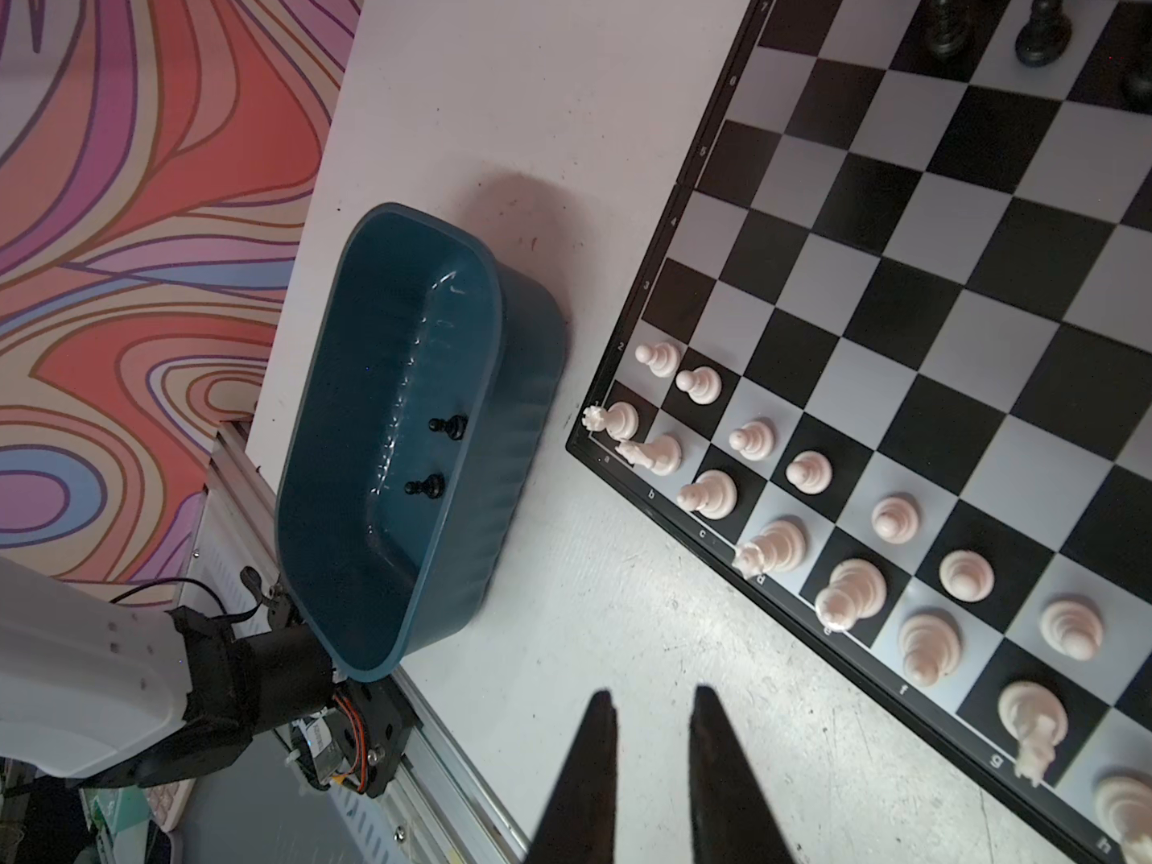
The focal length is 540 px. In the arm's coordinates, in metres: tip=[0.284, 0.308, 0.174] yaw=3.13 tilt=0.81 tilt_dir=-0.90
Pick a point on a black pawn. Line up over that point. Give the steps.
Black pawn: at (1047, 31)
Spot straight below the gripper: (811, 607)
Offset right in the picture: about 0.080 m
Offset up in the picture: about 0.178 m
Picture right, in the arm's axes = (cos(yaw), sin(yaw)) = (cos(3.13), sin(3.13)) = (-1.000, 0.012)
Picture up, in the arm's axes = (-sin(yaw), cos(yaw)) = (-0.012, -1.000)
Move = offset right * picture right + offset up * picture up = 0.080 * (-1.000, 0.012) + 0.178 * (-0.012, -1.000) = (-0.082, -0.177) m
Target = tip + move = (0.284, 0.308) + (-0.082, -0.177) = (0.202, 0.131) m
Distance to move = sqrt((-0.082)^2 + (-0.177)^2) = 0.195 m
Lined up before the move (within 0.02 m)? 0.195 >= 0.02, so no
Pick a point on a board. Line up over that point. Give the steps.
Board: at (1090, 319)
Spot straight below the gripper: (811, 607)
Offset right in the picture: about 0.084 m
Offset up in the picture: about 0.087 m
Picture right, in the arm's axes = (cos(yaw), sin(yaw)) = (cos(3.13), sin(3.13)) = (-1.000, 0.012)
Picture up, in the arm's axes = (-sin(yaw), cos(yaw)) = (-0.012, -1.000)
Move = offset right * picture right + offset up * picture up = 0.084 * (-1.000, 0.012) + 0.087 * (-0.012, -1.000) = (-0.085, -0.086) m
Target = tip + move = (0.284, 0.308) + (-0.085, -0.086) = (0.199, 0.222) m
Distance to move = sqrt((-0.085)^2 + (-0.086)^2) = 0.121 m
Lined up before the move (within 0.02 m)? 0.121 >= 0.02, so no
